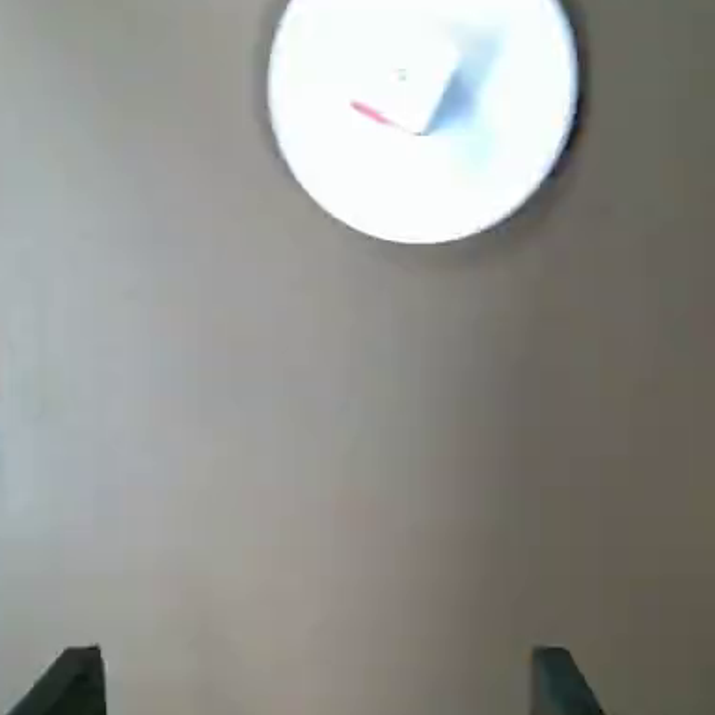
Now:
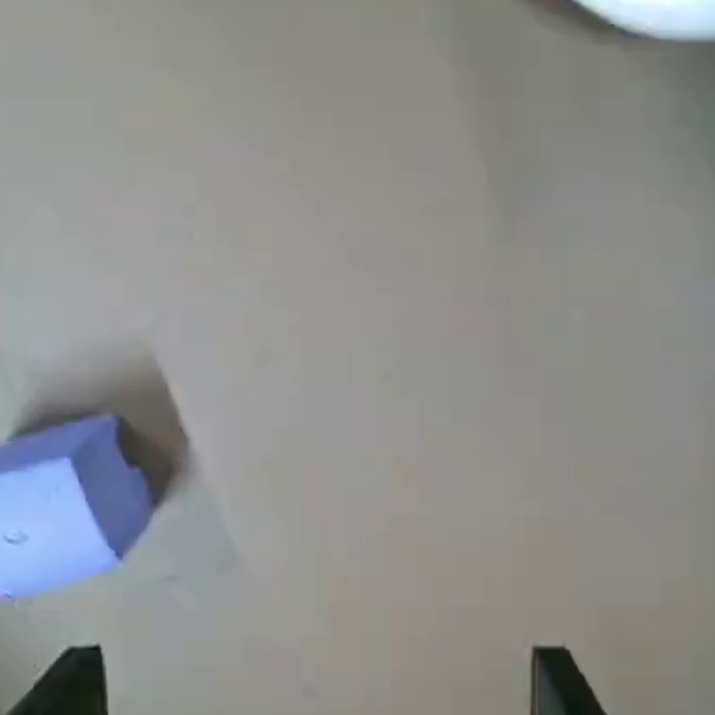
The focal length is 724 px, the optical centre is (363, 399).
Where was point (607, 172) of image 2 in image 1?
[318, 297]
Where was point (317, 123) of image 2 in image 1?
[140, 201]
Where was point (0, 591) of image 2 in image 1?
out of view
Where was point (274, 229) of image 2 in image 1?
[93, 257]
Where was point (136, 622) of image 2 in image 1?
out of view
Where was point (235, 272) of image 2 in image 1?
[59, 275]
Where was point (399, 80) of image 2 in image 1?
[200, 194]
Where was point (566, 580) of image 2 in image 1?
[227, 561]
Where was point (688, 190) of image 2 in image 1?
[366, 327]
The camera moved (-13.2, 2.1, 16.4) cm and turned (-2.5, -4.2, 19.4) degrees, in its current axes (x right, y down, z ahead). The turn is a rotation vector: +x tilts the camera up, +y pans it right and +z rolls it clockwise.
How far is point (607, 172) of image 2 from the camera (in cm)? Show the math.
Match in image 1: (318, 297)
Lens distortion: small
Without the rotation = (318, 297) rotated by (2.5, 4.2, -19.4) degrees = (333, 278)
Parallax in x = 333 - 607 = -274 px
Pixels from centre = 333 - 363 = -30 px
Depth = (focal length · move right - pixels from centre · move ahead) / parallax = (724 · (-13.2) - (-30) · 16.4) / (-274) = (-9556.8 - (-492)) / (-274) = -9064.8 / (-274) = 33.1 cm
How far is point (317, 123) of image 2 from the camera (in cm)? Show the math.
Match in image 1: (140, 201)
Lens distortion: small
Without the rotation = (140, 201) rotated by (2.5, 4.2, -19.4) degrees = (137, 248)
Parallax in x = 137 - 317 = -180 px
Pixels from centre = 137 - 363 = -226 px
Depth = (focal length · move right - pixels from centre · move ahead) / parallax = (724 · (-13.2) - (-226) · 16.4) / (-180) = (-9556.8 - (-3706.4)) / (-180) = -5850.4 / (-180) = 32.5 cm
